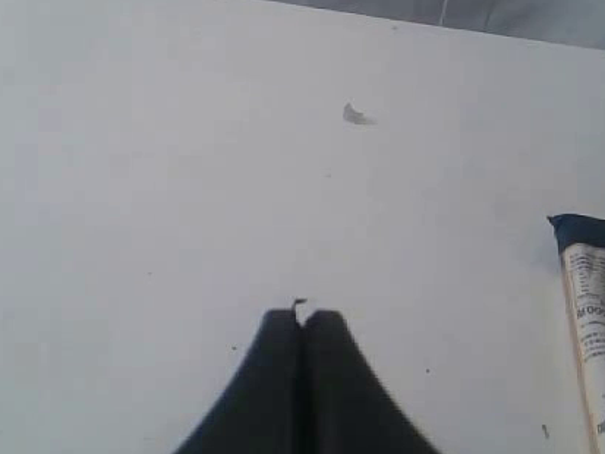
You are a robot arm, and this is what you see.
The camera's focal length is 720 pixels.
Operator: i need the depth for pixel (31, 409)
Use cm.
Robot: Roughly 30.1 cm.
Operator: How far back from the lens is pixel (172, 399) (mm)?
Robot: Roughly 313 mm from the viewpoint.
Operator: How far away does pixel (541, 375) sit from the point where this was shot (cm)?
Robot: Roughly 35.2 cm.
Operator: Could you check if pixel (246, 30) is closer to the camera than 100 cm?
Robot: yes
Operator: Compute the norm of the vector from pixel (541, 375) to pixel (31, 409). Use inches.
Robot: It comes to 9.0 in.
